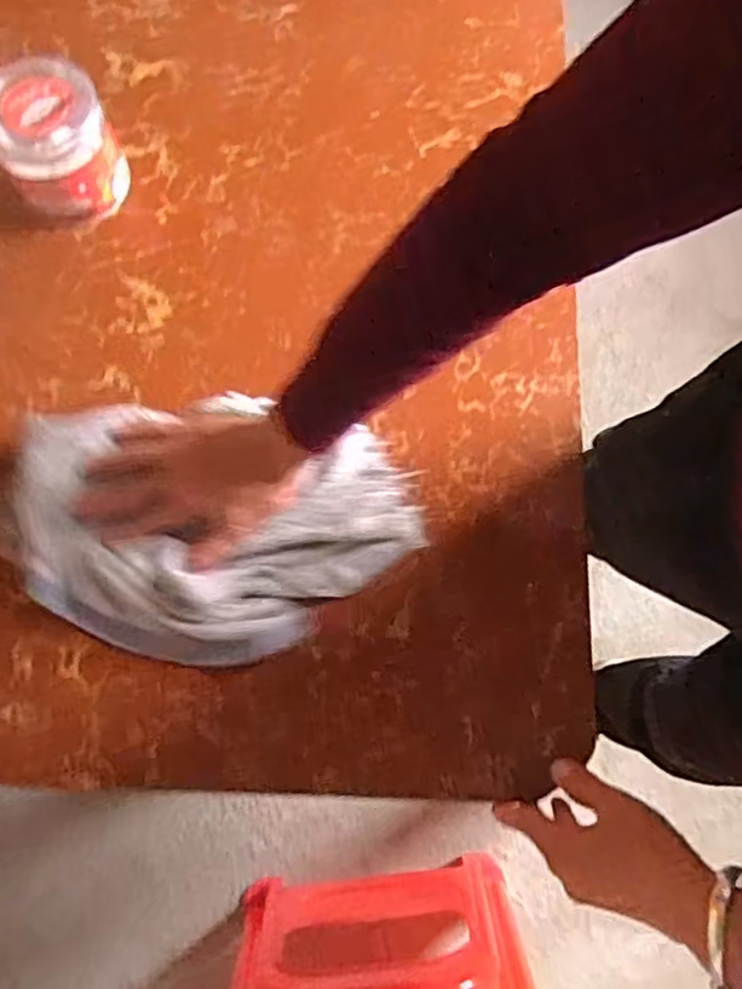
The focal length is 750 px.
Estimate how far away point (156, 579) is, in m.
0.523
